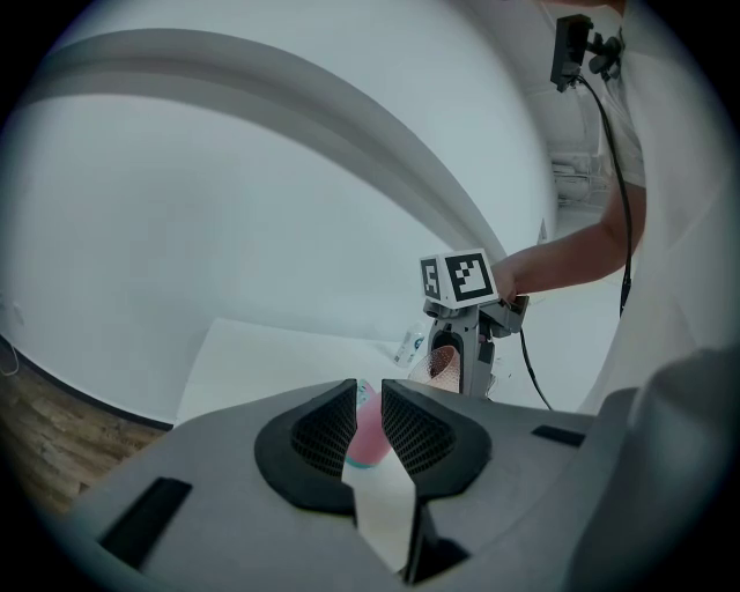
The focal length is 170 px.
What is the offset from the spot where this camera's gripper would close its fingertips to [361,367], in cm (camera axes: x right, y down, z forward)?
(-4.6, 16.8, 41.4)

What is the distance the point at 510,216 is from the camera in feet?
2.809

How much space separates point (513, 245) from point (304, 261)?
1288 mm

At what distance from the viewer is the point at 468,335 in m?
0.189

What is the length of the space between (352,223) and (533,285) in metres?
0.544

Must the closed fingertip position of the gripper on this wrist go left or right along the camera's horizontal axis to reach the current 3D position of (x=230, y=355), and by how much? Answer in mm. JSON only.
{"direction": "left", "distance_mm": 334}

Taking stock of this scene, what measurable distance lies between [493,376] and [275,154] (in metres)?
2.843

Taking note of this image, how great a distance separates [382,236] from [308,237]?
28.1 cm

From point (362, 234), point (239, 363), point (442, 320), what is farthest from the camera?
point (362, 234)

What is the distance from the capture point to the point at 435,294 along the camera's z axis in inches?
8.43

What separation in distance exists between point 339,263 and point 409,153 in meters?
0.474

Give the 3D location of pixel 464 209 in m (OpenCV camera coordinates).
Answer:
(0.434, -0.417, 0.732)

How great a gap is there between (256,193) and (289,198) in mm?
100

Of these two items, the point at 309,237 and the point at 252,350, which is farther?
the point at 309,237

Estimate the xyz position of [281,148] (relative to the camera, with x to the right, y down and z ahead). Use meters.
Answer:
(-0.272, -0.440, 0.390)

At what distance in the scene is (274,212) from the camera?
449mm

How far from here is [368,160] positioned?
0.528 metres

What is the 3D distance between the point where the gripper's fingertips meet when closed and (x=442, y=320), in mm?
163

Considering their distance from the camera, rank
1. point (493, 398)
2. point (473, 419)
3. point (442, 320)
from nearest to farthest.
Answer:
point (473, 419), point (442, 320), point (493, 398)

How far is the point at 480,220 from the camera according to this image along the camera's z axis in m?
0.745

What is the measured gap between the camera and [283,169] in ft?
1.372

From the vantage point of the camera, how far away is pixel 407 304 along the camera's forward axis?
0.844 metres

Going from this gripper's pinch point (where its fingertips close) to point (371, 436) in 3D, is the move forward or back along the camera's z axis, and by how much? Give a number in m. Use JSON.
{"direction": "forward", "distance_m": 0.109}

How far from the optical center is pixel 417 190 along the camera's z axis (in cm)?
66.8

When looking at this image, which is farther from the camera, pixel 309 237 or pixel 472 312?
pixel 309 237

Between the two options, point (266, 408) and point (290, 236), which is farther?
point (290, 236)

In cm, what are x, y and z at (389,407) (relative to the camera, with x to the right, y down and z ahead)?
(1.0, 6.9, 9.7)
